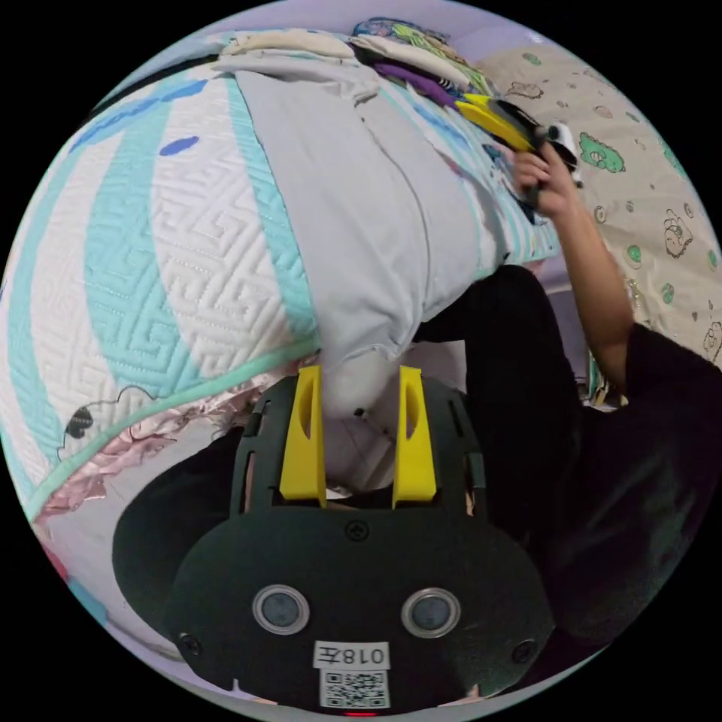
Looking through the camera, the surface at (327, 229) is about 6.1 inches away.
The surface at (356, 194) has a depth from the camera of 6.3 inches.
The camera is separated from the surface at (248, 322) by 5.6 inches.
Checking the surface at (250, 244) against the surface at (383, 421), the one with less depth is the surface at (250, 244).
